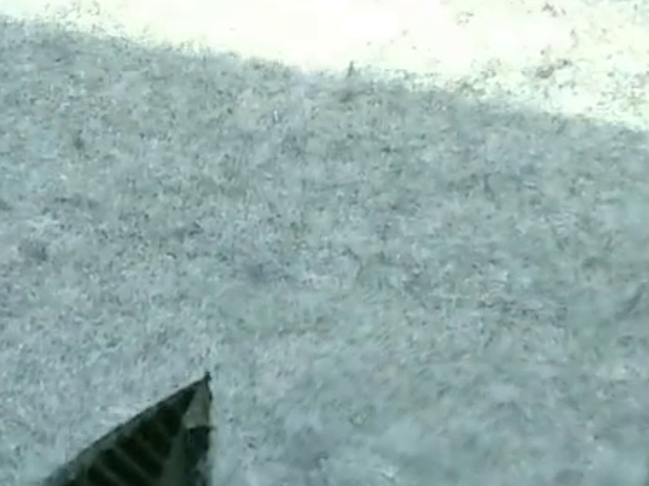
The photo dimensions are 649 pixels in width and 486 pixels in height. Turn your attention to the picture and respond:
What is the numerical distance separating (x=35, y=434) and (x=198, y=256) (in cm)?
5.4

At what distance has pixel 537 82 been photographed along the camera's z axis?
21.4 cm

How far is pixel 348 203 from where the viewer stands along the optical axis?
190mm

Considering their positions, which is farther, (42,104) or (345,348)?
(42,104)

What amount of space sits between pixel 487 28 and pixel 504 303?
8.5cm

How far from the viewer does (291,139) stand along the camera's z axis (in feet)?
0.66

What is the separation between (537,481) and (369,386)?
0.121 feet

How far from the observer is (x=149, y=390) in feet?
0.53

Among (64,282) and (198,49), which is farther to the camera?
(198,49)

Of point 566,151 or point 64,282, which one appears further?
point 566,151

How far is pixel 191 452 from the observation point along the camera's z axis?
0.12 m

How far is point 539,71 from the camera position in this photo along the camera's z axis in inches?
8.51

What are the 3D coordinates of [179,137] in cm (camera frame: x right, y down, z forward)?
(-3.7, -2.7, 19.9)

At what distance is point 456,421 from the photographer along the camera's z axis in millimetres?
162

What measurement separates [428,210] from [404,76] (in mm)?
43

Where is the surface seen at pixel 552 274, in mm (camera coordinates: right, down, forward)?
(51, 7, 183)

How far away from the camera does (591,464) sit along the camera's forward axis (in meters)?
0.16

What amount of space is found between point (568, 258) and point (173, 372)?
93mm

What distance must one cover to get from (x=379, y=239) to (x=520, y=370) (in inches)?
1.68

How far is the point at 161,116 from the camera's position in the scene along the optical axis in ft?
0.66

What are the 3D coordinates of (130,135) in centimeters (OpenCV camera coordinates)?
(-5.0, -2.8, 19.8)
